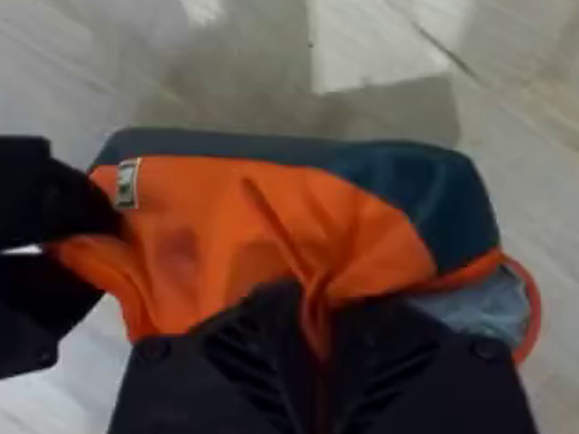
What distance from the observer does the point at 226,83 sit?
1.034 ft

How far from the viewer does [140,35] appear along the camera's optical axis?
315 mm

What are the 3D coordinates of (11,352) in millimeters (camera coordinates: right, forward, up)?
(-97, 236, -48)

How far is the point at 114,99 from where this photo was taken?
33.0cm

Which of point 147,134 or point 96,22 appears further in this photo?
point 96,22

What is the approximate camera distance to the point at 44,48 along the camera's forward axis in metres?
0.327

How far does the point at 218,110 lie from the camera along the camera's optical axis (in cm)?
32.1

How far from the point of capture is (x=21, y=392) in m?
0.419

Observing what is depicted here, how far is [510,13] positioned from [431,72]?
1.54 inches

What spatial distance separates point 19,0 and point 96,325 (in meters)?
0.176

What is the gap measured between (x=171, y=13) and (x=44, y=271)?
129mm

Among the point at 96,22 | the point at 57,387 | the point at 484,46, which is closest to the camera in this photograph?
the point at 484,46

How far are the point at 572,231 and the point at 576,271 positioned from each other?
2.1cm

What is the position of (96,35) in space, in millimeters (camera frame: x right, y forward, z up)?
(-89, 319, 84)

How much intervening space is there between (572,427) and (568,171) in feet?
0.474

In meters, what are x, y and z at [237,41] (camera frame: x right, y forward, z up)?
(-0.023, 0.307, 0.079)

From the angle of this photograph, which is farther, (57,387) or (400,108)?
(57,387)

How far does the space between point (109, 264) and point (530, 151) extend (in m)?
0.187

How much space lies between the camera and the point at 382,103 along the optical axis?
303 mm

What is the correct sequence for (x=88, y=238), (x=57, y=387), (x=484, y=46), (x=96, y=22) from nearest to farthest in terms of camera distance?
(x=88, y=238)
(x=484, y=46)
(x=96, y=22)
(x=57, y=387)

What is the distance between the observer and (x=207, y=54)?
1.022ft

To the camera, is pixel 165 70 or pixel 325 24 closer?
pixel 325 24

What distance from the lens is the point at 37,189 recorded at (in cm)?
23.7
